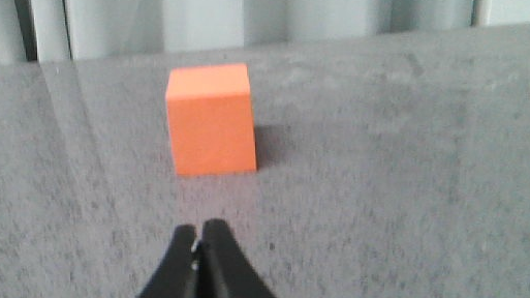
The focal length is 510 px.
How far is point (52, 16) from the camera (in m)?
0.656
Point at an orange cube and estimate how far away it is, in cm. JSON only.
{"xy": [208, 97], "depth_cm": 34.6}
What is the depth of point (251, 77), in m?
0.560
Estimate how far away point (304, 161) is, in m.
0.377
